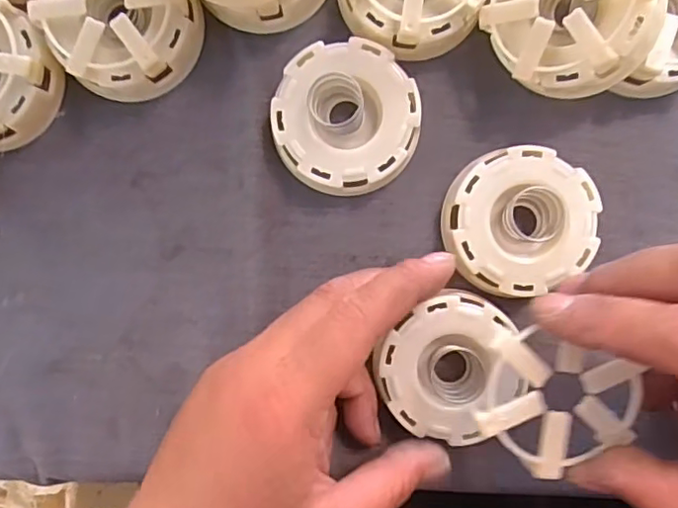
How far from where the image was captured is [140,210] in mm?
277

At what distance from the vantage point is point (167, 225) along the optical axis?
0.28 metres

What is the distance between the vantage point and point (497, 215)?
0.26 m

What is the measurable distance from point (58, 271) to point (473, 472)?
8.49 inches

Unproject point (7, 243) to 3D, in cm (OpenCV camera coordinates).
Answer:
(-15.5, -0.5, 27.6)

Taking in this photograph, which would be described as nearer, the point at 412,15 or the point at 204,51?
the point at 412,15

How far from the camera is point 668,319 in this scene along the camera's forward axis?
0.18 metres

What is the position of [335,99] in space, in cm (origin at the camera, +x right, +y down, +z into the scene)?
(-0.2, -6.9, 26.5)

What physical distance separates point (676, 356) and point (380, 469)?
11.7 cm

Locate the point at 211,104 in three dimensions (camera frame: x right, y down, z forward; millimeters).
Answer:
(-59, -69, 274)

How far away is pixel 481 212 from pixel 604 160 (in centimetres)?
6.7

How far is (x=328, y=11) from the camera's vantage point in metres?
0.27

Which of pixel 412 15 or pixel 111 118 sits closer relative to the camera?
pixel 412 15

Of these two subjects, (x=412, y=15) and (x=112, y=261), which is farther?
(x=112, y=261)

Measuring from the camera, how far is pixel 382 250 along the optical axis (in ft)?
0.91

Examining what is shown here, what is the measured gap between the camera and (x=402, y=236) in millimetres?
276

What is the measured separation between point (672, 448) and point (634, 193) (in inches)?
4.53

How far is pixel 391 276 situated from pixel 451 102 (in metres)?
0.10

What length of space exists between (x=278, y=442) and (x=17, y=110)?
0.601ft

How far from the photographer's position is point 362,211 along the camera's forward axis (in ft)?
0.91

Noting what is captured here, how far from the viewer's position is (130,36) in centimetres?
24.4
